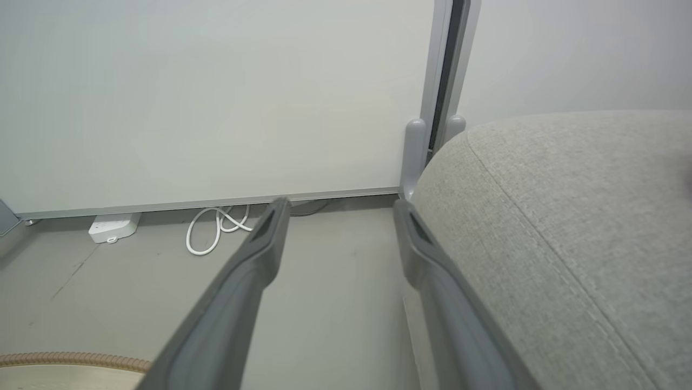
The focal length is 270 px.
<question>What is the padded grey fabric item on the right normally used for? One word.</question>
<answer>Sitting</answer>
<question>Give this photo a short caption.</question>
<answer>Gripper above a grey floor</answer>
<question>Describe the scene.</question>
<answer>Two grey gripper fingers reach out over a plain grey floor towards white panels. A light grey fabric-covered piece of furniture fills the right side. A white cable and a small white box lie on the floor by the bottom edge of the panel.</answer>
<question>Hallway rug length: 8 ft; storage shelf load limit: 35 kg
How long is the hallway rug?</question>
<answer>The hallway rug is 8 ft long.</answer>
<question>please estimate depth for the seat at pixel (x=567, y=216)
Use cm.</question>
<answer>about 14.7 centimetres</answer>
